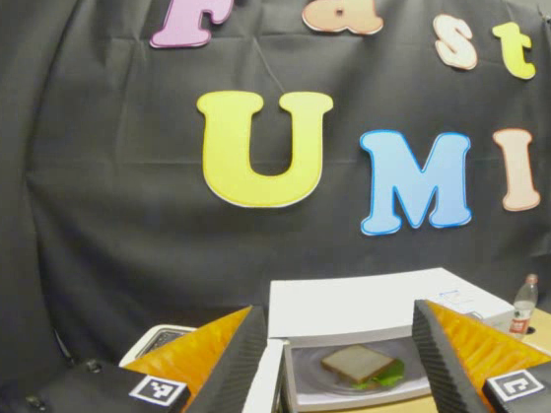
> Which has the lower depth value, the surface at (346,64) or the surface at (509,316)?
surface at (509,316)
